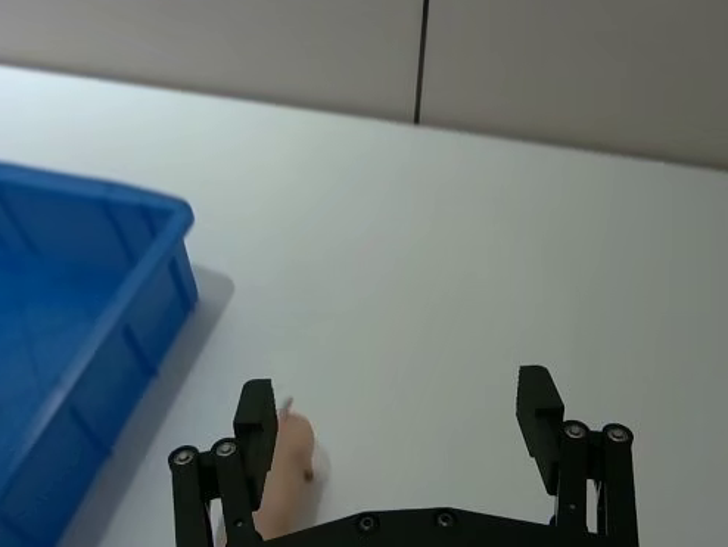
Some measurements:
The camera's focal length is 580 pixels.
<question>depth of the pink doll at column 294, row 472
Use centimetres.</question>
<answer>That's 25.8 centimetres.</answer>
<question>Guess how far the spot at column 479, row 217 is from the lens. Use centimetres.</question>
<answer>I'd estimate 41.9 centimetres.</answer>
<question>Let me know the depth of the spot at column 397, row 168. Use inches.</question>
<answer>Maybe 17.8 inches.</answer>
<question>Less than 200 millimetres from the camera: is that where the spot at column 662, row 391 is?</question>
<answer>no</answer>
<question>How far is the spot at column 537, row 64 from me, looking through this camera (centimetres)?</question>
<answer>Roughly 43.5 centimetres from the viewpoint.</answer>
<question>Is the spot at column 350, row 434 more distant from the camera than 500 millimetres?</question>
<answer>no</answer>
